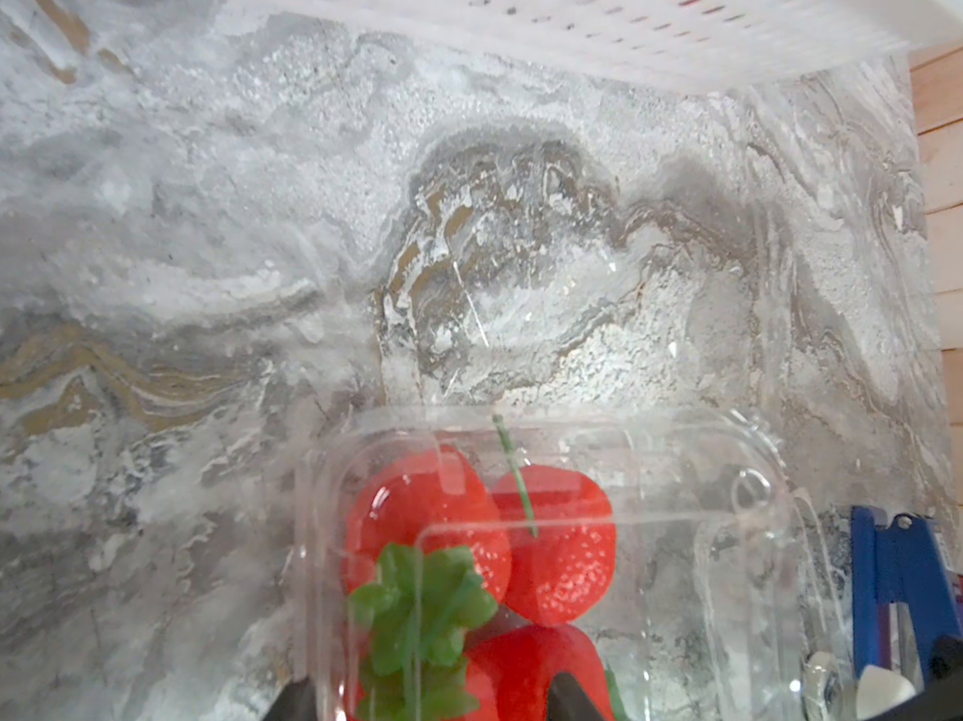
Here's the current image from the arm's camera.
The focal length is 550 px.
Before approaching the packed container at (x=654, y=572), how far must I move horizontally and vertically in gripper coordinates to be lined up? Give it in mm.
85 mm right; 66 mm down.
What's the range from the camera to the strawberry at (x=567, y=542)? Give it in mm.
134 mm.
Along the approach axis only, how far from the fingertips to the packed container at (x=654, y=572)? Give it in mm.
95 mm.
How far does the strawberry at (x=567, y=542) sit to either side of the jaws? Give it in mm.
33 mm right.
